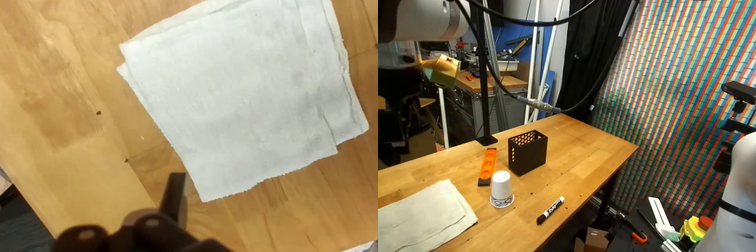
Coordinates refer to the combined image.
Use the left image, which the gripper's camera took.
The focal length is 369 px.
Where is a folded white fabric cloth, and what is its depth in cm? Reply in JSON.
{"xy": [241, 82], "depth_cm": 40.0}
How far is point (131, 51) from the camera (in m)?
0.38
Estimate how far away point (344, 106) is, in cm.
39.7
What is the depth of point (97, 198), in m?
0.46
